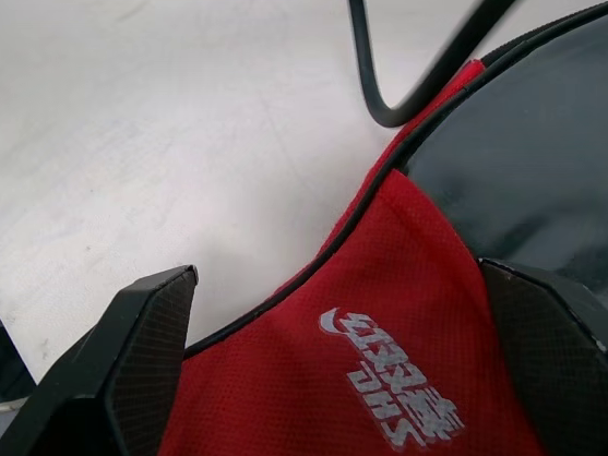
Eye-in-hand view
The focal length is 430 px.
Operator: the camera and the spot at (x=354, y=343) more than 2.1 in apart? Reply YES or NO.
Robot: YES.
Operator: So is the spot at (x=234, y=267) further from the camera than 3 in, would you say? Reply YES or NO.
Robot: YES.
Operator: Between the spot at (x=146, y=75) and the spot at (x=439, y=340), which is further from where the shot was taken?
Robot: It would be the spot at (x=146, y=75).
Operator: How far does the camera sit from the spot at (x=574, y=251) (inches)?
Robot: Maybe 4.2 in.
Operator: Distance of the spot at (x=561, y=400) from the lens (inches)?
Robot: It's 2.8 in away.
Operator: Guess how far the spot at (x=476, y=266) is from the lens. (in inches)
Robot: Around 3.9 in.
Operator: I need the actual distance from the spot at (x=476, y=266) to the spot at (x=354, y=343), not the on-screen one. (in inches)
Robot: Estimated: 1.3 in.
